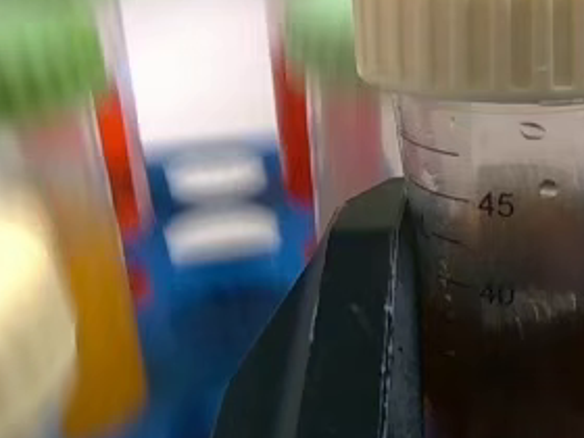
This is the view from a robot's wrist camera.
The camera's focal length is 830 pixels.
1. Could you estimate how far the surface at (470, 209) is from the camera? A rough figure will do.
About 0.08 metres.
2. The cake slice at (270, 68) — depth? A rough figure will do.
Can't see any cake slice.
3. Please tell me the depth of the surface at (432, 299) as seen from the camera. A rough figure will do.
About 0.08 metres.
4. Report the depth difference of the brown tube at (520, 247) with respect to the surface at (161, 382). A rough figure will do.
About -0.09 metres.
